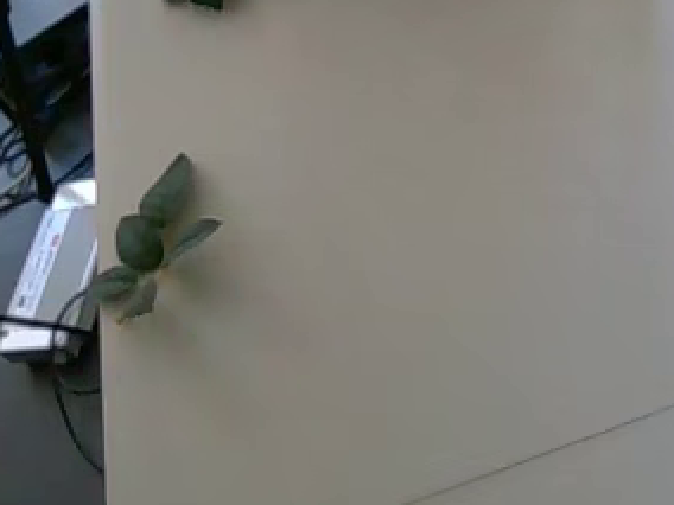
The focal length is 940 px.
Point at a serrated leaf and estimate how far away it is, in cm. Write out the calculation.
Pixel: (176, 183)
Edge pixels: (149, 218), (191, 170)
Span in the image = √((191 − 149)² + (218 − 170)²) = 64 px
True span ≈ 4.5 cm
Distance = focal length × true span / span in the image = 940 × 4.5 / 64 = 66.1 cm
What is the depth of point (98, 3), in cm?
81.1
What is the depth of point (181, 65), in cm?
73.3
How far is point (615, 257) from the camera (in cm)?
53.6
